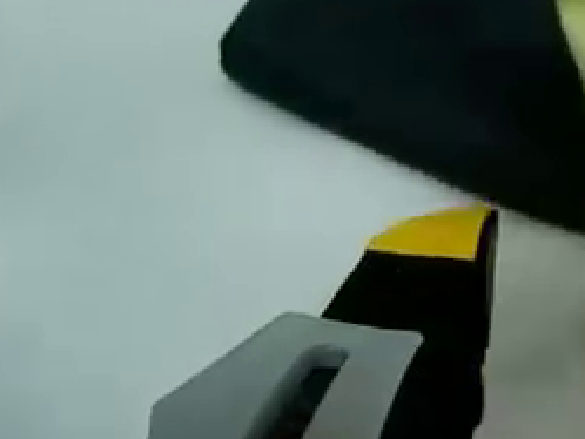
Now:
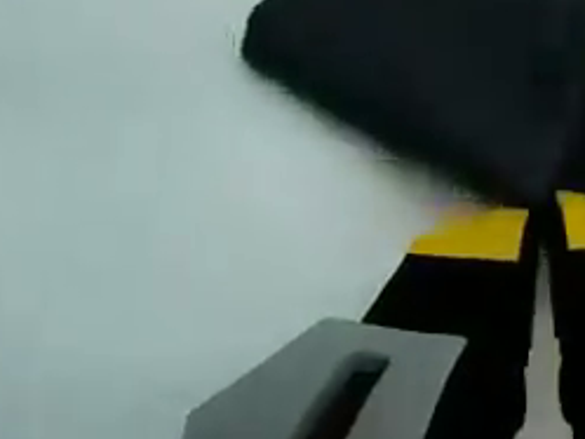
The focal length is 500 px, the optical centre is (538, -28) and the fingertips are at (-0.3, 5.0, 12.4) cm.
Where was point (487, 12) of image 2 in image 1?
out of view
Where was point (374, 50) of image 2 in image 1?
[337, 52]
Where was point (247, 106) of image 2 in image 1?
[236, 129]
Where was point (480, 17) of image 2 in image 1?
[432, 0]
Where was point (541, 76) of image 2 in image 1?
[498, 47]
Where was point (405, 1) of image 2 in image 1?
out of view
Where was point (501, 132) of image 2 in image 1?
[463, 115]
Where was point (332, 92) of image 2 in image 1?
[310, 102]
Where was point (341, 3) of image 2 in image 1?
[302, 10]
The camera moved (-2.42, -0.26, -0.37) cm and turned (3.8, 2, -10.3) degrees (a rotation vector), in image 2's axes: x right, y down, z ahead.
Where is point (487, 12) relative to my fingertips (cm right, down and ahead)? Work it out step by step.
Same point in image 1: out of view, so can't triangulate
Depth by eye ≈ 17.1 cm
Right of the camera = (x − centre x) × depth / focal length = (487 − 538) × 17.1 / 500 = -1.7 cm
Down from the camera = (y − centre y) × depth / focal length = (12 − (-28)) × 17.1 / 500 = 1.4 cm
Offset = (right, down, depth) − fingertips = (-1.7, 1.4, 17.1) − (-0.3, 5.0, 12.4) = (-1.4, -3.6, 4.7) cm
Between the fingers? no
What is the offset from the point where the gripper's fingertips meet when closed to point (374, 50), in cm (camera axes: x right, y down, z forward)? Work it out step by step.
Same point in image 1: (337, 52)
Lens distortion: too large to triangulate
Depth by eye ≈ 14.9 cm
Right of the camera ≈ -5.1 cm
Down from the camera ≈ 2.4 cm
Offset = (right, down, depth) − fingertips = (-5.1, 2.4, 14.9) − (-0.3, 5.0, 12.4) = (-4.8, -2.6, 2.5) cm
Between the fingers? no
